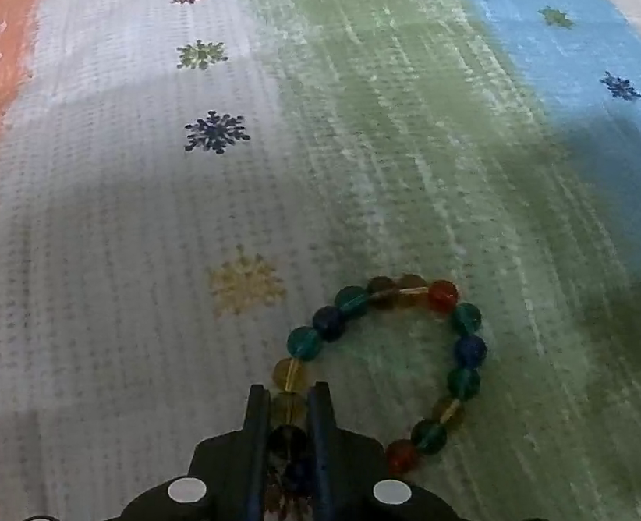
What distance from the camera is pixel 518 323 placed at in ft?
0.444

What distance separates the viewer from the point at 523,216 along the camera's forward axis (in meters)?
0.153

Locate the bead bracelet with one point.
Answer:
(388,371)

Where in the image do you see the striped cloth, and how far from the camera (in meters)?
(139,207), 0.151 meters

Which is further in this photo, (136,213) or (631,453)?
(136,213)

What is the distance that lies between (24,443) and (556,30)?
0.292 m

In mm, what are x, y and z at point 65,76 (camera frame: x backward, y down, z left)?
(-186, -86, 116)

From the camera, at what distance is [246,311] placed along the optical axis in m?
0.135

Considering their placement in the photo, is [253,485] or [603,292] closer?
[253,485]

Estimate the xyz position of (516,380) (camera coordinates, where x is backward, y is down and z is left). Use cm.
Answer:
(-12.7, 3.4, -5.7)

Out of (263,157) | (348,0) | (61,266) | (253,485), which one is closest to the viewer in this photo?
(253,485)

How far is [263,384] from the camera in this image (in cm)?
12.6

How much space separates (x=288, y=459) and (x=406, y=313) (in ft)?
0.175

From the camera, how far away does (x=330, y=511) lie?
7.4 cm

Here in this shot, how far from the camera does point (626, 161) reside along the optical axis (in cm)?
16.8

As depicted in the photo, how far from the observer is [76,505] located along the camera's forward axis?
106 mm

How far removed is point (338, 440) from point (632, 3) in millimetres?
337

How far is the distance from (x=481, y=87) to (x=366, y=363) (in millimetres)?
127

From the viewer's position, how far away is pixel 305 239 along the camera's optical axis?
14.6 centimetres
